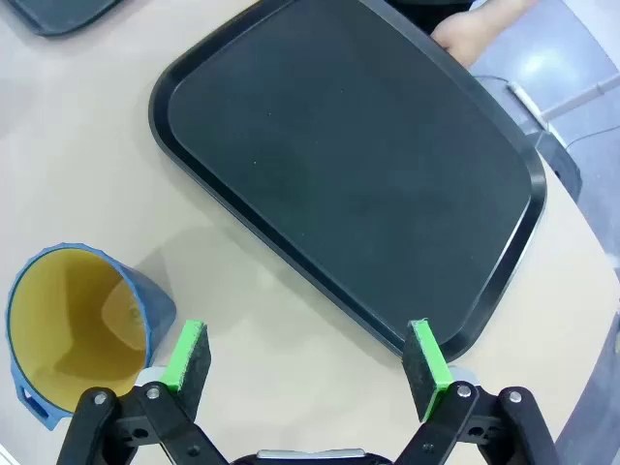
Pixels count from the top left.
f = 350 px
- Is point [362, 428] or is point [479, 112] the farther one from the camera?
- Point [479, 112] is deeper.
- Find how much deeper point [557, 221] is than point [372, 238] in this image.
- By about 5.9 cm.
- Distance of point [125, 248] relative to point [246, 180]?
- It comes to 10.7 cm.
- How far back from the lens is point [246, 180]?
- 26.1 cm from the camera.
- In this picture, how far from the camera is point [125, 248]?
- Its depth is about 24.0 cm.
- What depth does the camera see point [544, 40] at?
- 150.7 cm, roughly.
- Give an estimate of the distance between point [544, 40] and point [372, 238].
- ~217.1 cm
